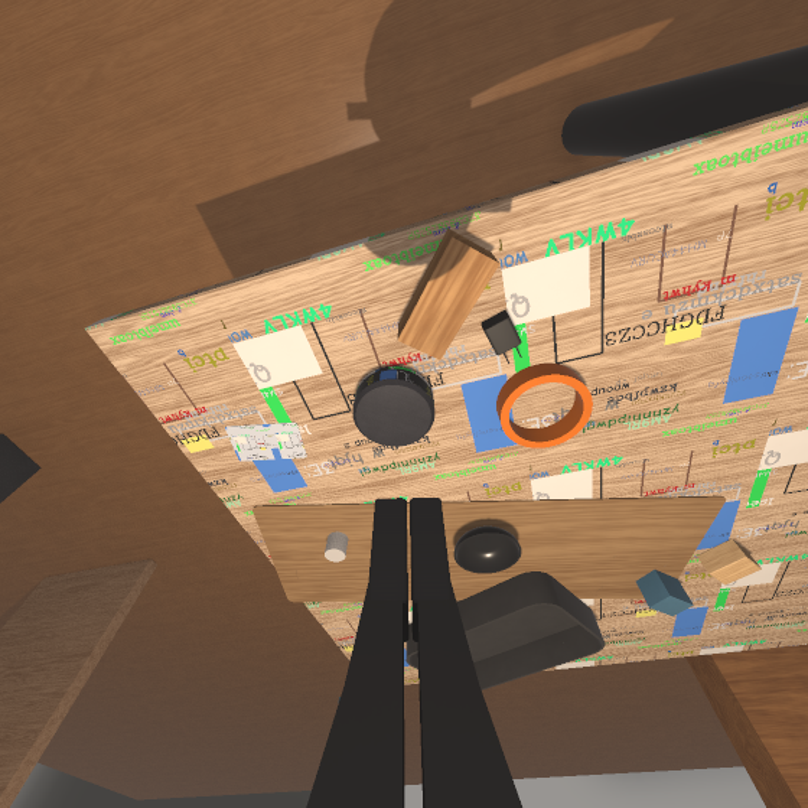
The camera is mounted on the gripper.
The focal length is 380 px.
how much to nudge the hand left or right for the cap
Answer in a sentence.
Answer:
In the left-right direction, the cap is displaced from the claw by 9.2 centimetres left.
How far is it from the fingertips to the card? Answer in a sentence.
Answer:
From the end effector fingertips to the card it is 37.3 centimetres.
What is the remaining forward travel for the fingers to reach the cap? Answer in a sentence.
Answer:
To be level with the cap, the gripper must still advance 25.3 centimetres.
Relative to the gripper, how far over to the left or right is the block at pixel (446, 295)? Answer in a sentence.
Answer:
Laterally, the block at pixel (446, 295) lies away from the gripper tips by 3.5 centimetres right.
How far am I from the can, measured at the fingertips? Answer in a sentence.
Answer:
Distance from the claw tips to the can is estimated at 26.4 centimetres.
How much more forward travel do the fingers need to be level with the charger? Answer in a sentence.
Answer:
The remaining forward travel before the fingers are even with the charger is 25.0 centimetres.
